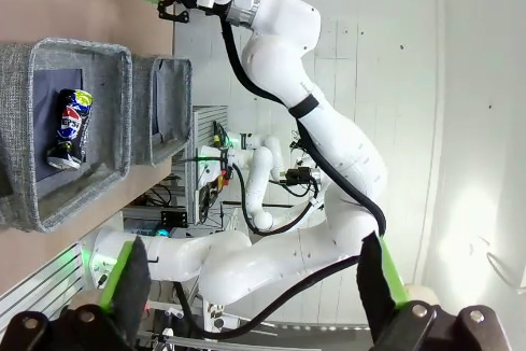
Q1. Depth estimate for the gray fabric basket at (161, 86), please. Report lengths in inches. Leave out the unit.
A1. 38.5

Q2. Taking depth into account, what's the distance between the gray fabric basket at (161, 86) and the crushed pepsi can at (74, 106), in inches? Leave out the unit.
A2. 18.2

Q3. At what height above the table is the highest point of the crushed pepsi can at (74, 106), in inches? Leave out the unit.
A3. 2.0

